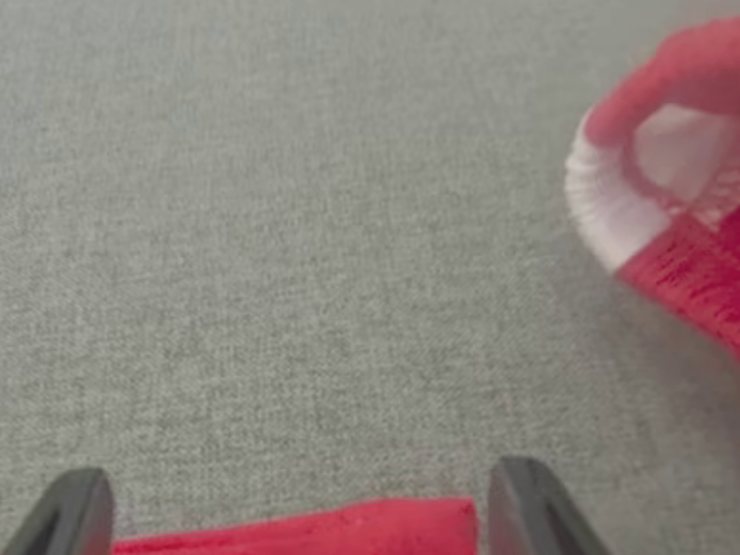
[INFO] depth of pixel (113, 357) (m): 0.16
[INFO] camera depth of the grey woven table at (21, 178) (m): 0.21
[INFO] distance between the grey woven table at (21, 178) and pixel (113, 357) (m): 0.07
[INFO] depth to pixel (407, 357) (m): 0.15
[INFO] lens-to-pixel (69, 296) distance (m): 0.18
